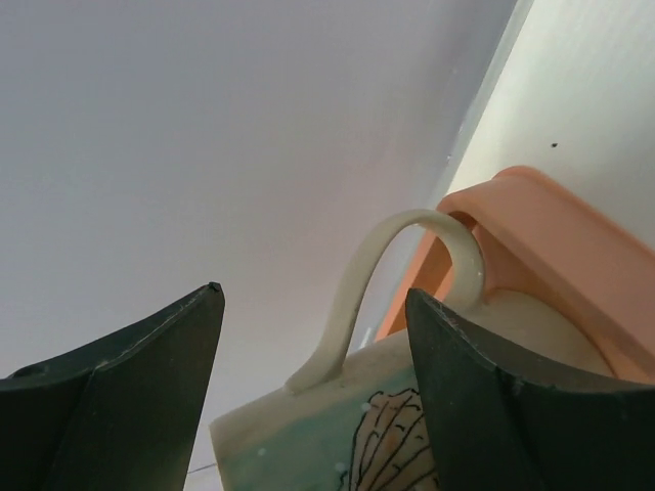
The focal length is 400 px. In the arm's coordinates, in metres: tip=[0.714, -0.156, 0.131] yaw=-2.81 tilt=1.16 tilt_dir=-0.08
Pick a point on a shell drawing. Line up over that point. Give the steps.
Shell drawing: pixel (391, 442)
Where the gripper would land: (455, 258)
Offset right in the image ≈ 0.052 m (measured in the arm's xy plane; from this camera angle, the point appears left of the landing spot)
Offset up in the image ≈ -0.022 m
Image right, in the arm's axes = (cos(yaw), sin(yaw)) = (cos(-2.81), sin(-2.81)) = (-0.946, -0.326)
Image up, in the arm's axes = (-sin(yaw), cos(yaw)) = (0.326, -0.946)
Move = offset right * image right + offset up * image up = 0.052 * (-0.946, -0.326) + (-0.022) * (0.326, -0.946) = (-0.056, 0.004) m
New position = tip + move = (0.714, -0.156) + (-0.056, 0.004) = (0.658, -0.152) m
Length of the move = sqrt((-0.056)^2 + 0.004^2) = 0.056 m
Lined up before moving (within 0.02 m)? 0.056 >= 0.02, so no
